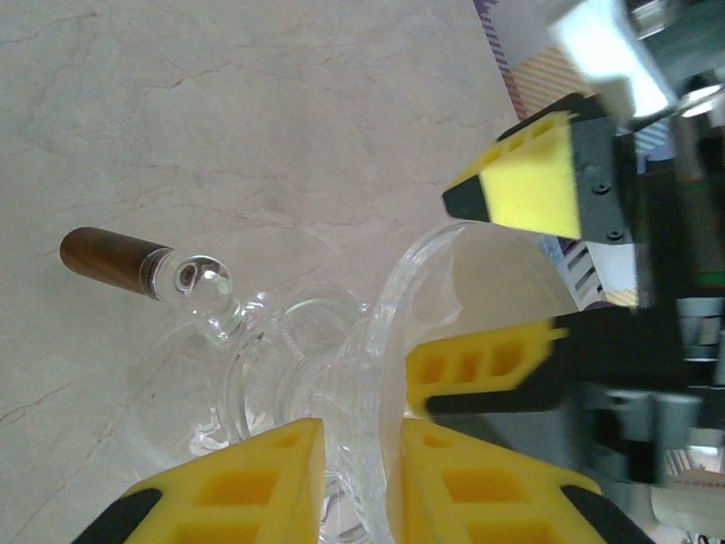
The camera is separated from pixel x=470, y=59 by 53 cm.
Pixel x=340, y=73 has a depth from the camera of 38 cm.
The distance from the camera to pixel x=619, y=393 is 9 cm.
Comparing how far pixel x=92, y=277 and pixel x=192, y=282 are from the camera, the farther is pixel x=92, y=277.
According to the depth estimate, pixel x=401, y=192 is 40 cm from the camera.
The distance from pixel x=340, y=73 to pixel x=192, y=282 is 29 cm.
